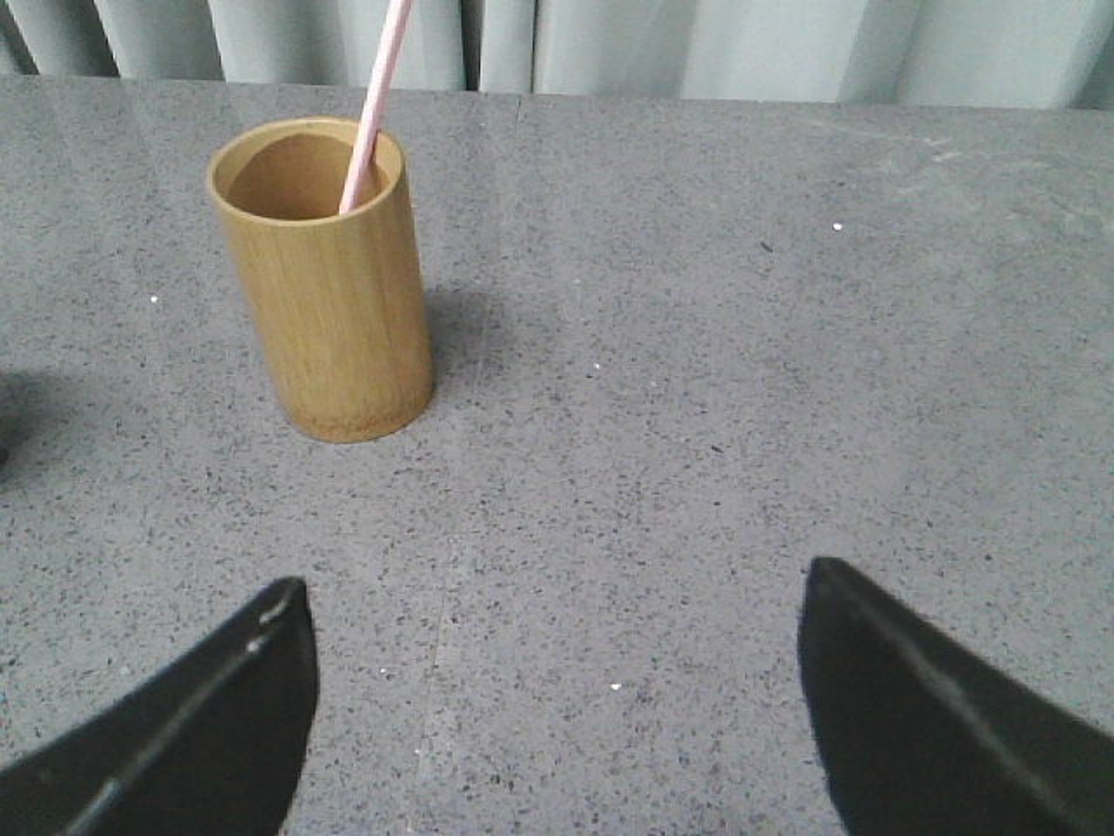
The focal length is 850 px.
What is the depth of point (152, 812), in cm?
7.0
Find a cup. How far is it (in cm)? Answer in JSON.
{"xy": [331, 283], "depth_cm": 34.0}
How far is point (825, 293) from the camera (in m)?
0.502
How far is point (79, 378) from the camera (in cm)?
44.5
